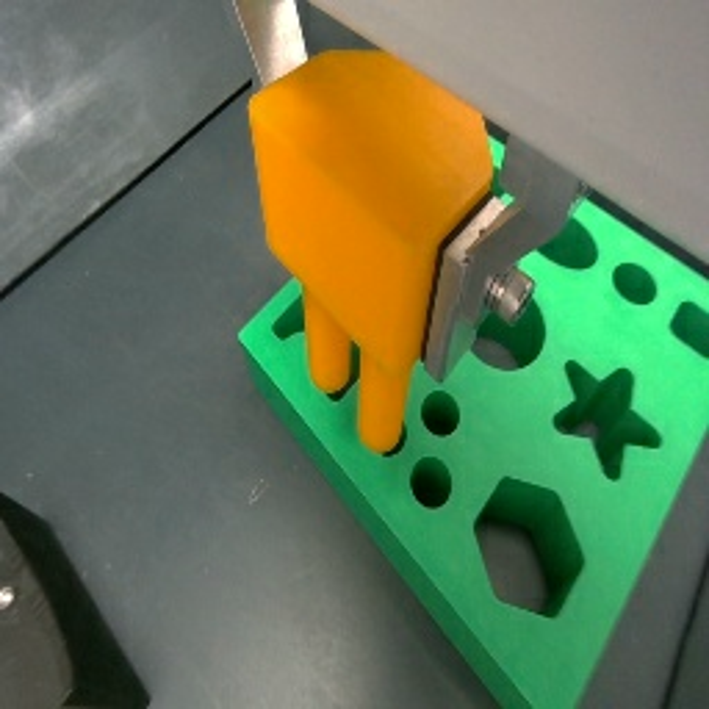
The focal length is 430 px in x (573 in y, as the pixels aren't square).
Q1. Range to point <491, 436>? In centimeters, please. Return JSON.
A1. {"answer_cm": 23.8}

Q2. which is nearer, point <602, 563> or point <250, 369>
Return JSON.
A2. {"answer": "point <602, 563>"}

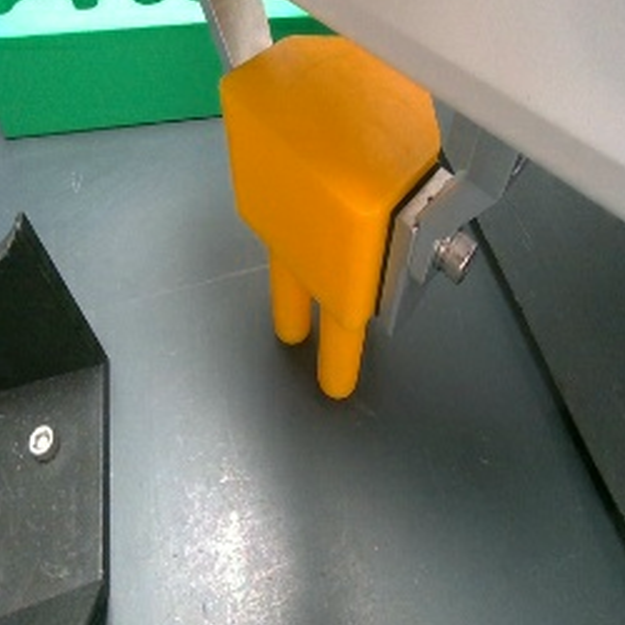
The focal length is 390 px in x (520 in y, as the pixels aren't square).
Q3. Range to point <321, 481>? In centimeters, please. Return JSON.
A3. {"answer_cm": 16.9}

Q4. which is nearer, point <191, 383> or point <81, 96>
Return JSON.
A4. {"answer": "point <191, 383>"}

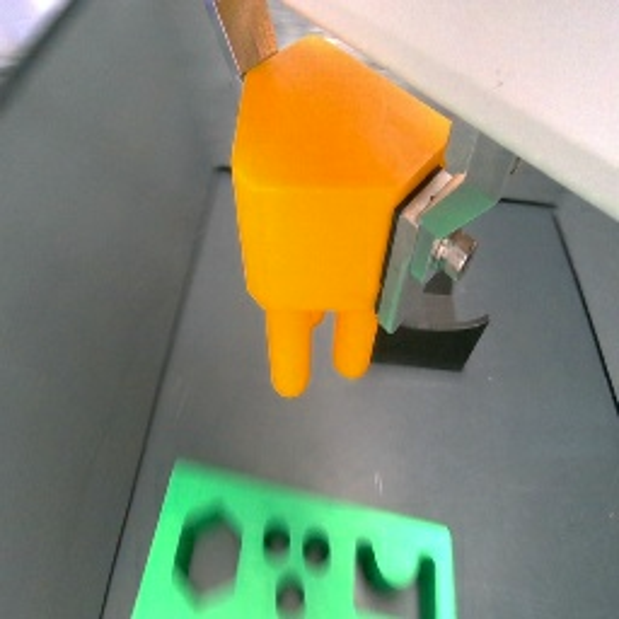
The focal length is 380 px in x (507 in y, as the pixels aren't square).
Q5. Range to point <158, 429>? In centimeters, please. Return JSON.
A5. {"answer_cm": 38.0}

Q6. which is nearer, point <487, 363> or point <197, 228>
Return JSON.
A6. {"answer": "point <487, 363>"}

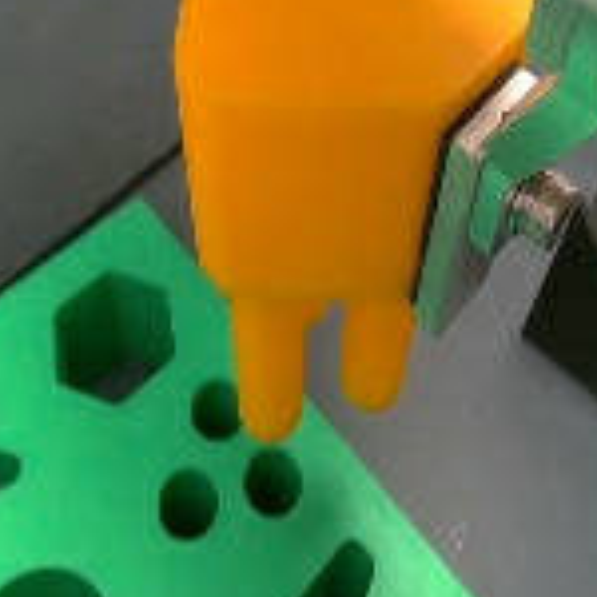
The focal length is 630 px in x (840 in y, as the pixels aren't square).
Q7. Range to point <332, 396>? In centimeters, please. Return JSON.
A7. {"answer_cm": 31.2}

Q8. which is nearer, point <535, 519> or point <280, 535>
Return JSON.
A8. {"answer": "point <280, 535>"}

